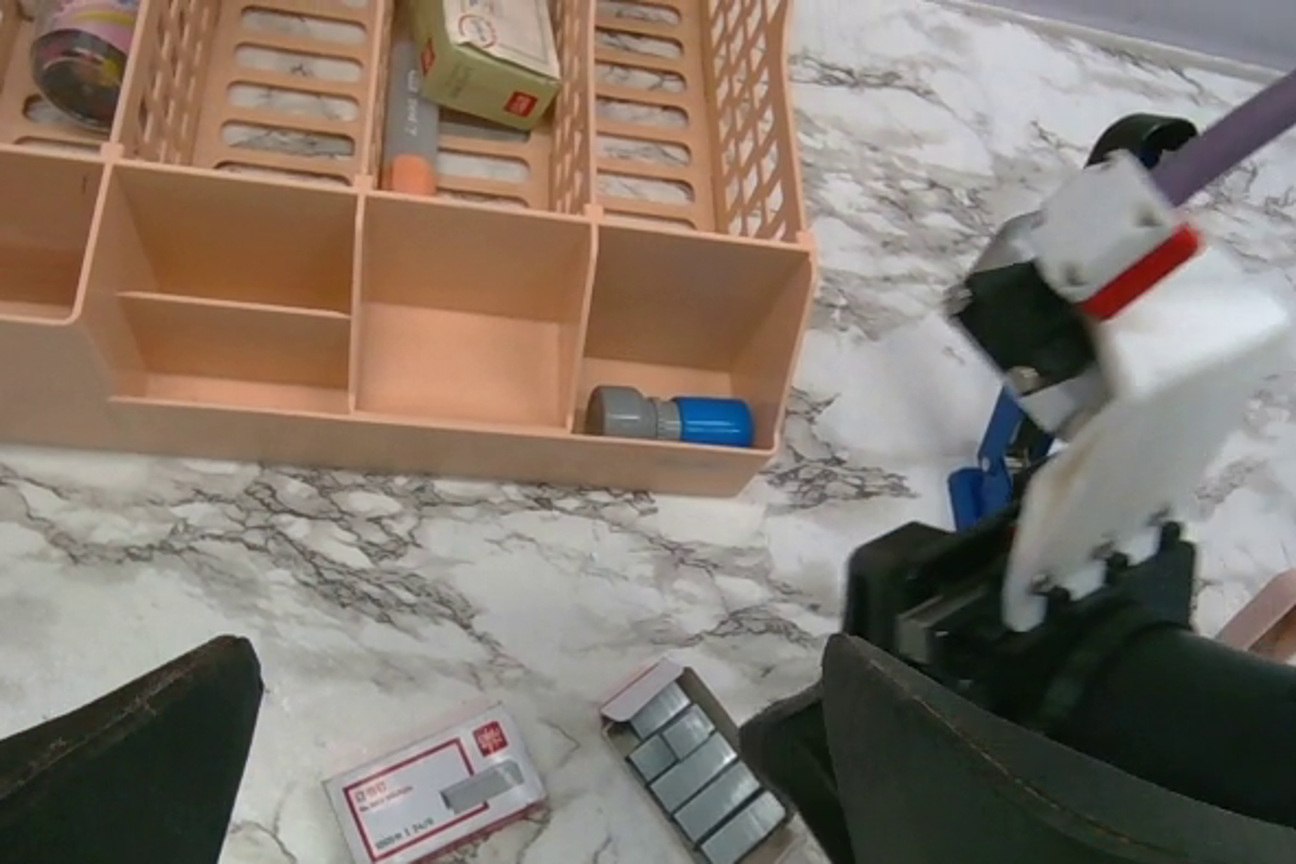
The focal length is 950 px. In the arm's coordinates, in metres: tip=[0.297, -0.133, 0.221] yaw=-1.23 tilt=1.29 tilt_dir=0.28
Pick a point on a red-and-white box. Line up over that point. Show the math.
Red-and-white box: pixel (448, 788)
Spot straight below the gripper: (438, 816)
Offset right in the picture ≈ 0.002 m
Offset up in the picture ≈ 0.010 m
Picture right, in the arm's axes = (cos(yaw), sin(yaw)) = (cos(-1.23), sin(-1.23)) = (0.334, -0.942)
Picture up, in the arm's axes = (-sin(yaw), cos(yaw)) = (0.942, 0.334)
Move = offset right × picture right + offset up × picture up = 0.002 × (0.334, -0.942) + 0.010 × (0.942, 0.334) = (0.010, 0.001) m
New position = tip + move = (0.297, -0.133) + (0.010, 0.001) = (0.307, -0.132) m
Length of the move = √(0.010² + 0.001²) = 0.010 m
Lined up before moving (within 0.02 m)? 0.010 < 0.02, so yes
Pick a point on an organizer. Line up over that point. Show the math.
Organizer: pixel (152, 286)
Spot straight below the gripper: (438, 816)
Offset right in the picture ≈ -0.119 m
Offset up in the picture ≈ 0.185 m
Picture right, in the arm's axes = (cos(yaw), sin(yaw)) = (cos(-1.23), sin(-1.23)) = (0.334, -0.942)
Picture up, in the arm's axes = (-sin(yaw), cos(yaw)) = (0.942, 0.334)
Move = offset right × picture right + offset up × picture up = -0.119 × (0.334, -0.942) + 0.185 × (0.942, 0.334) = (0.135, 0.174) m
New position = tip + move = (0.297, -0.133) + (0.135, 0.174) = (0.432, 0.041) m
Length of the move = √(0.135² + 0.174²) = 0.220 m
Lined up before moving (within 0.02 m)? 0.220 ≥ 0.02, so no
